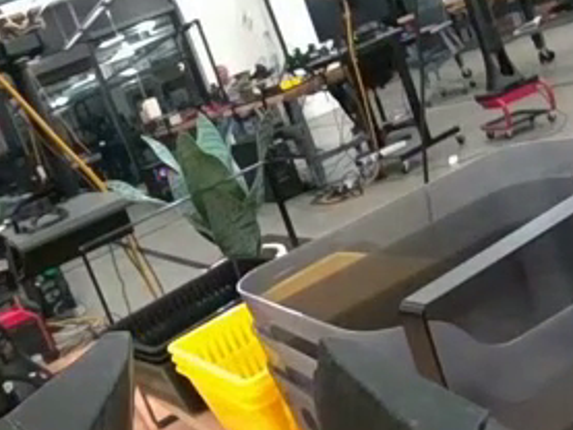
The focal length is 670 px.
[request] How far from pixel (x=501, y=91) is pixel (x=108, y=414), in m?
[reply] 4.34 m
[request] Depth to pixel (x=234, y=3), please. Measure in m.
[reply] 5.22 m
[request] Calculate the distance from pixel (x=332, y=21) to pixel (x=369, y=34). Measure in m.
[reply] 0.26 m
